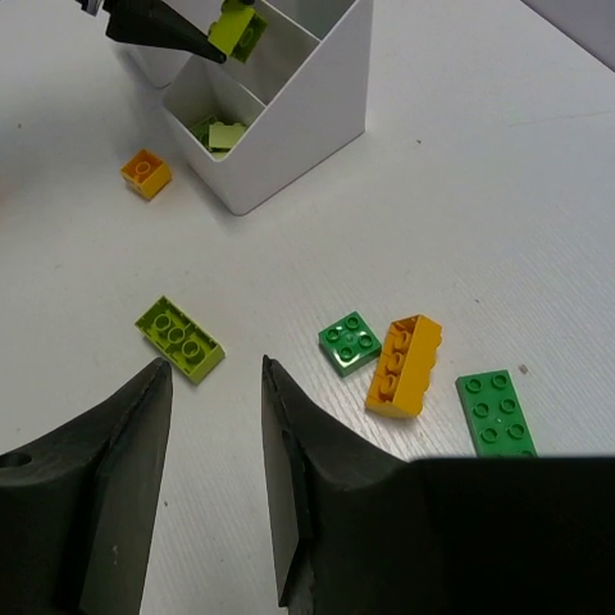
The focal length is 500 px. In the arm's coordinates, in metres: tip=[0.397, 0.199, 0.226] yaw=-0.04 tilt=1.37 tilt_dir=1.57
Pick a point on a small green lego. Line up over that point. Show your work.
Small green lego: pixel (349, 345)
Going straight down, the gripper lands at: (283, 483)
Gap right in the picture ≈ 0.050 m
Gap up in the picture ≈ 0.086 m
Picture right, in the arm's axes = (cos(yaw), sin(yaw)) = (cos(-0.04), sin(-0.04)) = (0.999, -0.040)
Picture up, in the arm's axes = (-sin(yaw), cos(yaw)) = (0.040, 0.999)
Move = gap right * picture right + gap up * picture up = 0.050 * (0.999, -0.040) + 0.086 * (0.040, 0.999) = (0.053, 0.084) m
Goal = tip + move = (0.397, 0.199) + (0.053, 0.084) = (0.450, 0.283) m
Length of the move = sqrt(0.053^2 + 0.084^2) = 0.099 m
Lined up before moving (within 0.02 m)? 0.099 >= 0.02, so no
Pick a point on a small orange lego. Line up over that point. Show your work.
Small orange lego: pixel (147, 173)
Going straight down, the gripper lands at: (283, 483)
Gap right in the picture ≈ -0.109 m
Gap up in the picture ≈ 0.260 m
Picture right, in the arm's axes = (cos(yaw), sin(yaw)) = (cos(-0.04), sin(-0.04)) = (0.999, -0.040)
Picture up, in the arm's axes = (-sin(yaw), cos(yaw)) = (0.040, 0.999)
Move = gap right * picture right + gap up * picture up = -0.109 * (0.999, -0.040) + 0.260 * (0.040, 0.999) = (-0.098, 0.264) m
Goal = tip + move = (0.397, 0.199) + (-0.098, 0.264) = (0.299, 0.463) m
Length of the move = sqrt((-0.098)^2 + 0.264^2) = 0.282 m
Lined up before moving (within 0.02 m)? 0.282 >= 0.02, so no
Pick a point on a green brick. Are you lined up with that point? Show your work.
Green brick: pixel (500, 434)
Going straight down, the gripper lands at: (283, 483)
Gap right in the picture ≈ 0.136 m
Gap up in the picture ≈ 0.023 m
Picture right, in the arm's axes = (cos(yaw), sin(yaw)) = (cos(-0.04), sin(-0.04)) = (0.999, -0.040)
Picture up, in the arm's axes = (-sin(yaw), cos(yaw)) = (0.040, 0.999)
Move = gap right * picture right + gap up * picture up = 0.136 * (0.999, -0.040) + 0.023 * (0.040, 0.999) = (0.137, 0.018) m
Goal = tip + move = (0.397, 0.199) + (0.137, 0.018) = (0.534, 0.217) m
Length of the move = sqrt(0.137^2 + 0.018^2) = 0.138 m
Lined up (within 0.02 m)? 0.138 >= 0.02, so no
